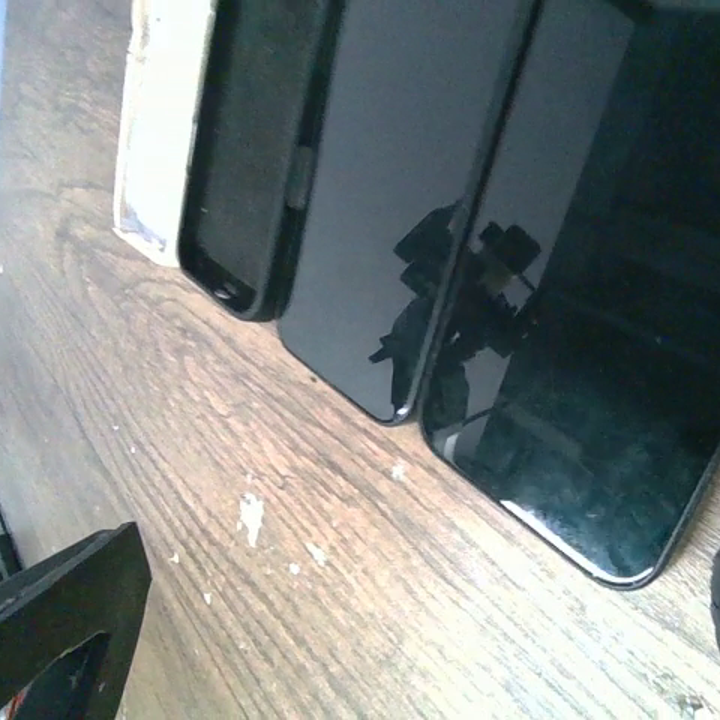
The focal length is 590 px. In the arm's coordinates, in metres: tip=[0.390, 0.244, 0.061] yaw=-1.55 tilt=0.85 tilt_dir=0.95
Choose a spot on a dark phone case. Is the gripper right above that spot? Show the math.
Dark phone case: pixel (270, 51)
Going straight down, the gripper lands at: (565, 525)
Error right in the image ~ -0.114 m
Error up in the image ~ 0.146 m
Image right, in the arm's axes = (cos(yaw), sin(yaw)) = (cos(-1.55), sin(-1.55)) = (0.021, -1.000)
Image up, in the arm's axes = (-sin(yaw), cos(yaw)) = (1.000, 0.021)
Move = error right * image right + error up * image up = -0.114 * (0.021, -1.000) + 0.146 * (1.000, 0.021) = (0.144, 0.117) m
Goal = tip + move = (0.390, 0.244) + (0.144, 0.117) = (0.534, 0.361) m
Distance to move = sqrt(0.144**2 + 0.117**2) = 0.186 m
Lined up (within 0.02 m)? 0.186 >= 0.02, so no
